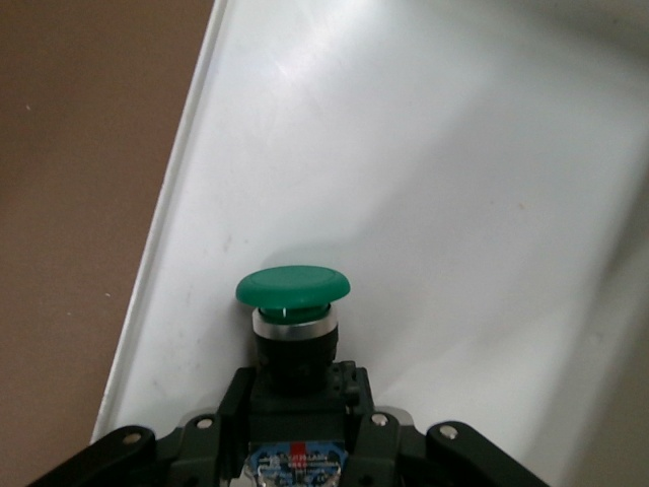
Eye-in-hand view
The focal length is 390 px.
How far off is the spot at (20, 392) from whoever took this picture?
The spot at (20, 392) has a depth from the camera of 23.0 centimeters.
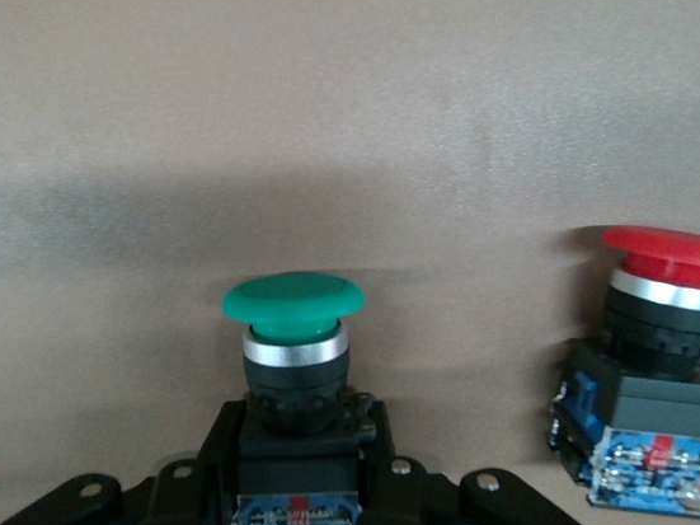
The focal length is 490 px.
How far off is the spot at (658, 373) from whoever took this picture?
The spot at (658, 373) has a depth from the camera of 13.6 centimeters.
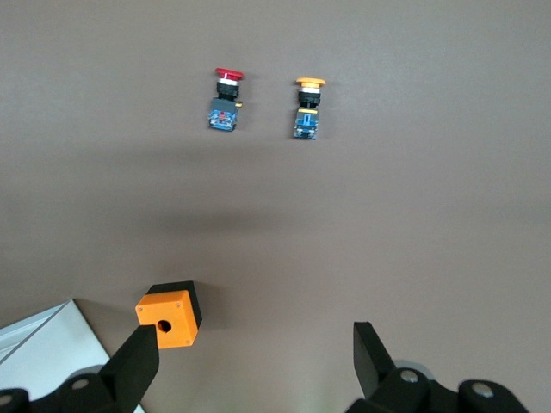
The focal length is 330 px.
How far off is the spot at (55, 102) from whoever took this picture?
The spot at (55, 102) has a depth from the camera of 46.9 centimeters.
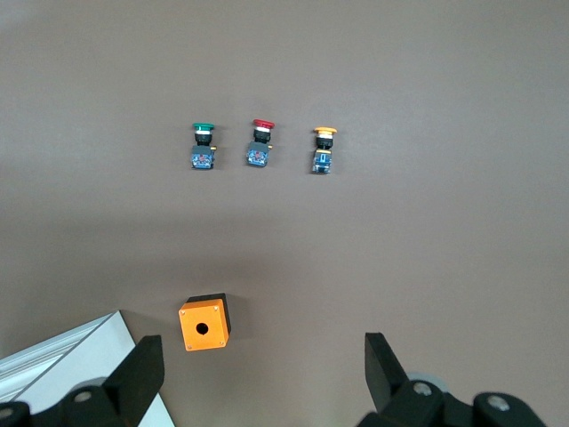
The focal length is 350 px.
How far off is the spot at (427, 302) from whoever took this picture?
The spot at (427, 302) has a depth from the camera of 65.4 centimeters.
